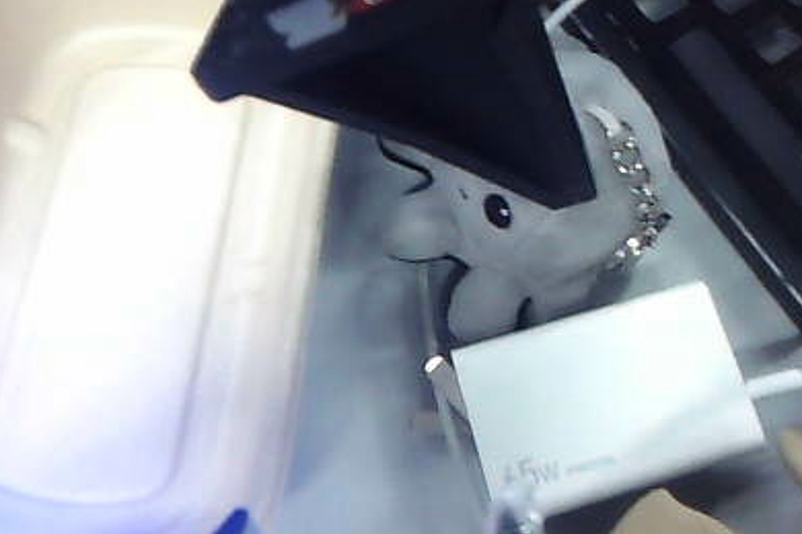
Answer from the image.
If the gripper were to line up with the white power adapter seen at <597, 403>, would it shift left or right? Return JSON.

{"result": "right"}

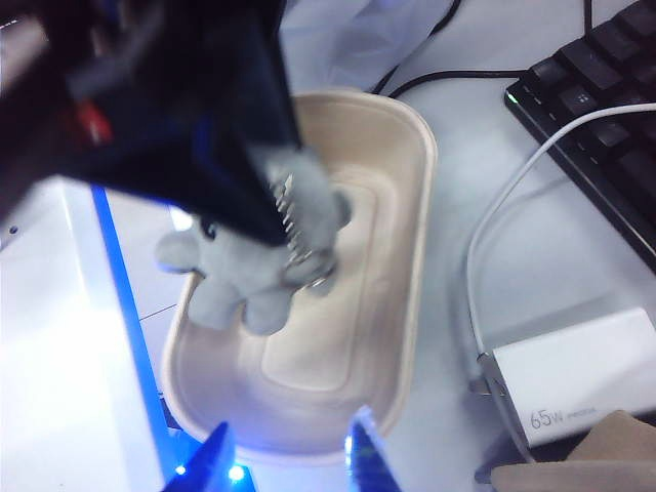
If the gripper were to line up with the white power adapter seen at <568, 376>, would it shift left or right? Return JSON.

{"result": "right"}

